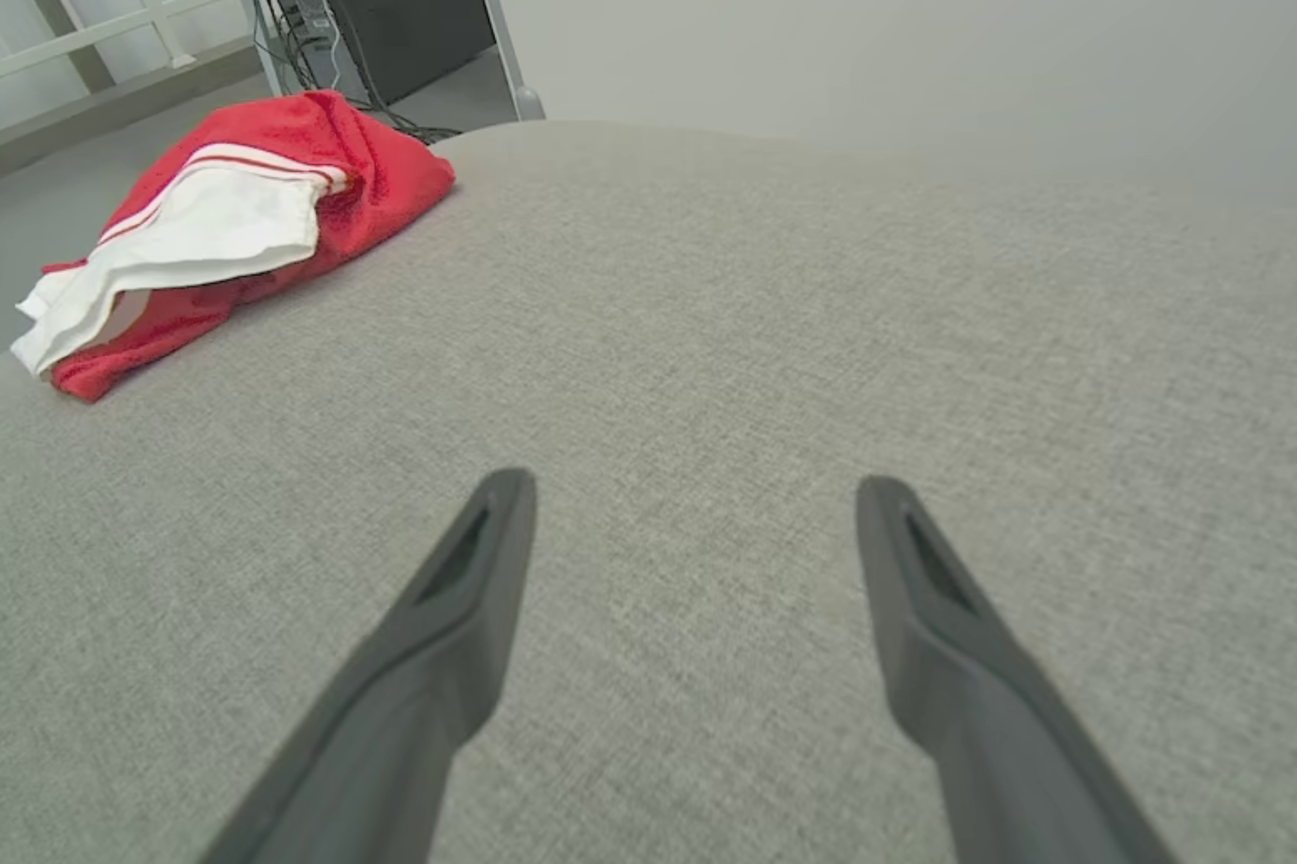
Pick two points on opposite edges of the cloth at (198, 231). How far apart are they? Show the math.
Physical span ≈ 17.4 cm
Opposite edges: (36, 322), (388, 127)
Span in the image = √((388 − 36)² + (322 − 127)²) = 402 px
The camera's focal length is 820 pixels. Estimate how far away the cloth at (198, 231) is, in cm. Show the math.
Distance from the camera = focal length × physical span / span in the image = 820 × 17.4 / 402 = 35.5 cm
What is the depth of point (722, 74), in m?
0.782
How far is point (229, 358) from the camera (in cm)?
31.4
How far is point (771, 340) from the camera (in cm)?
25.0
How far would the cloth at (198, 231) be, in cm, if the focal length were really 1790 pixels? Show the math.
Distance from the camera = focal length × physical span / span in the image = 1790 × 17.4 / 402 = 77.5 cm
